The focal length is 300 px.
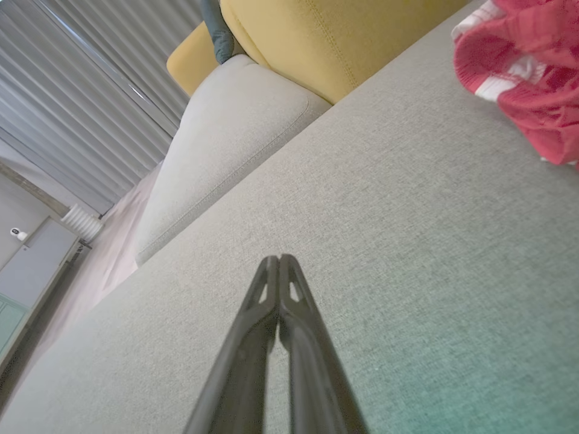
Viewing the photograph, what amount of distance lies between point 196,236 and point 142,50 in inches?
140.35

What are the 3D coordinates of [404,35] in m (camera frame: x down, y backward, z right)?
(-0.270, -0.466, 0.171)

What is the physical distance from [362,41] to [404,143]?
324 millimetres

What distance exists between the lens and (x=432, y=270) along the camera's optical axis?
14.8 cm

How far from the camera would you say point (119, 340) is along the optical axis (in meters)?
0.297

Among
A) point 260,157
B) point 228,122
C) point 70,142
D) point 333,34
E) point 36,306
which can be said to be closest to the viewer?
point 333,34

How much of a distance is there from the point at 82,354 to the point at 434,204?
0.416 m

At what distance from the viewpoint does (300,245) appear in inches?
8.50

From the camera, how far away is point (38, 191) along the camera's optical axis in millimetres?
2914

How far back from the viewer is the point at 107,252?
2.351m

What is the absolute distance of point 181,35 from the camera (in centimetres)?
314.6

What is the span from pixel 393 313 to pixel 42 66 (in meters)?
4.128

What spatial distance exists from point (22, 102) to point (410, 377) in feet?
14.205

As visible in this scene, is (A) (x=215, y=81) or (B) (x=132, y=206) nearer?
(A) (x=215, y=81)

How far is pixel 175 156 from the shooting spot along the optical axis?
0.924 meters

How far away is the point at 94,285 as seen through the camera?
6.419 ft

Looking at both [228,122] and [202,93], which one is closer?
[228,122]

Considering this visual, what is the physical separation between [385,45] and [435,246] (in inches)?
16.76

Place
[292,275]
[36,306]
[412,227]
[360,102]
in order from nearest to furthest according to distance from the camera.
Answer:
[292,275], [412,227], [360,102], [36,306]

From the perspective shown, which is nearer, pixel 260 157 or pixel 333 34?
pixel 333 34

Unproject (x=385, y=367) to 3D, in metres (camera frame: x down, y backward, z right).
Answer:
(0.069, -0.131, 0.044)

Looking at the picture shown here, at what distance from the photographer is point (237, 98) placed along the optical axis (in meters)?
0.901

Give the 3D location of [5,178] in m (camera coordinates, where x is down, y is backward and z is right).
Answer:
(-0.401, -2.854, -2.899)
